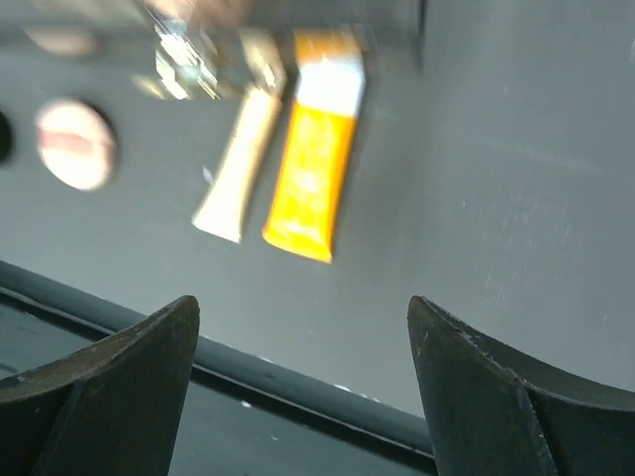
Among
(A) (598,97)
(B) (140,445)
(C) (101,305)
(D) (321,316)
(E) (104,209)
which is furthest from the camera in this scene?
(C) (101,305)

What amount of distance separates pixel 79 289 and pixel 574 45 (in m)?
0.374

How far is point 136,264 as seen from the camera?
1.016ft

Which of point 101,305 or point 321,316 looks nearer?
point 321,316

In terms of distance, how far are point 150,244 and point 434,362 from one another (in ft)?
0.799

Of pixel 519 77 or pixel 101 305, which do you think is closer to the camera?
pixel 519 77

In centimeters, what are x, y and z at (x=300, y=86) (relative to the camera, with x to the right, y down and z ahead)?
(-1.0, -8.5, 23.5)

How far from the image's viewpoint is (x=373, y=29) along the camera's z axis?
9.19 inches

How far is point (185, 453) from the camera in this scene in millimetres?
332

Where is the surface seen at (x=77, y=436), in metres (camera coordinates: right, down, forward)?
(-0.041, 0.034, 0.069)

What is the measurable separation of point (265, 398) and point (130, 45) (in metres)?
0.264

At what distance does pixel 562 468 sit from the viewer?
0.198ft

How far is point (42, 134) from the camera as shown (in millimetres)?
290

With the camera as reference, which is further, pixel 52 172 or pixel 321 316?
pixel 52 172

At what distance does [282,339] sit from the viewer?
0.958 feet

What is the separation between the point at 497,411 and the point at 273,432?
26.4cm

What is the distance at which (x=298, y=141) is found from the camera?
242 mm

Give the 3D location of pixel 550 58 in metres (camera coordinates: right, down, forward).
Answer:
(0.120, -0.092, 0.216)

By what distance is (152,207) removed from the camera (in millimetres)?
295

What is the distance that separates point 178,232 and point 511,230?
217 mm

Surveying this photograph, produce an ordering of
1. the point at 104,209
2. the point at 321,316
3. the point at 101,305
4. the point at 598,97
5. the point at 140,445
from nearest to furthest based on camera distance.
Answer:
the point at 140,445, the point at 598,97, the point at 321,316, the point at 104,209, the point at 101,305

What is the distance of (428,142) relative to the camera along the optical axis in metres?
0.239

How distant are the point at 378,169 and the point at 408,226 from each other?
39 millimetres
